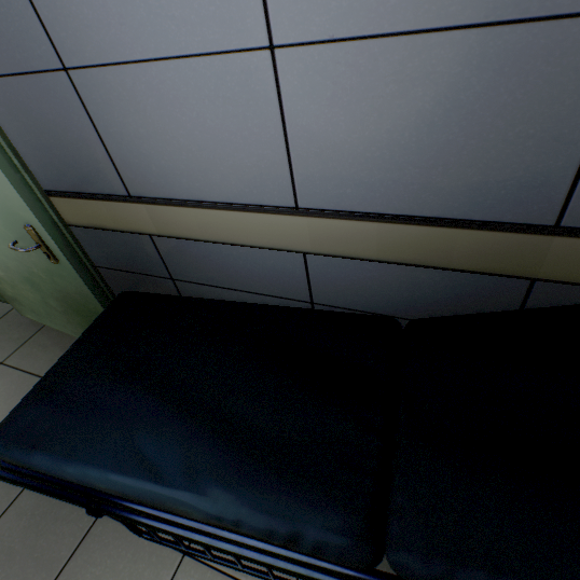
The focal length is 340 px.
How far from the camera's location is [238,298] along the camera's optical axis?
1799 millimetres

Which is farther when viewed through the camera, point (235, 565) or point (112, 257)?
point (112, 257)

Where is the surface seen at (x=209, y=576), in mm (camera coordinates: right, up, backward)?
(-334, -1196, -1410)

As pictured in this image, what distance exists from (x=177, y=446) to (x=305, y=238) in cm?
81

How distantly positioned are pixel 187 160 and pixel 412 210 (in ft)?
2.79

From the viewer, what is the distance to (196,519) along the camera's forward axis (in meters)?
0.91

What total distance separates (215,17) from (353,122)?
47 cm

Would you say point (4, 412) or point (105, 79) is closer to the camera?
point (105, 79)

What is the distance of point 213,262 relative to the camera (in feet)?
5.52

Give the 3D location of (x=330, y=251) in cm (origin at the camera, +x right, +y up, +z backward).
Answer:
(15, 14, -130)

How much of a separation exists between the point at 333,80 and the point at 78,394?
1.28m

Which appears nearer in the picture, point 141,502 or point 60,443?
point 141,502

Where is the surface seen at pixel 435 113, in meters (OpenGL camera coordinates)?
(0.39, 0.47, -0.92)

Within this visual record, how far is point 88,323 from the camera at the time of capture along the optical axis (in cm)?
225

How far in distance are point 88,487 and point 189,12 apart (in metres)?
1.41

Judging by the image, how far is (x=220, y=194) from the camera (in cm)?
139

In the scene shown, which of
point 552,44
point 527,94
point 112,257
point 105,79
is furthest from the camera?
point 112,257

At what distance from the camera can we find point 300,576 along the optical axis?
862mm

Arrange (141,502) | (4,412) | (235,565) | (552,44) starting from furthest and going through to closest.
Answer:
(4,412)
(235,565)
(141,502)
(552,44)

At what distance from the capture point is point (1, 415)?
2.21m

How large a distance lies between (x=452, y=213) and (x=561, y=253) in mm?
321

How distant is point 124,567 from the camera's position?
1486 millimetres

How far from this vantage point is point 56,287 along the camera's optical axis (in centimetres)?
207
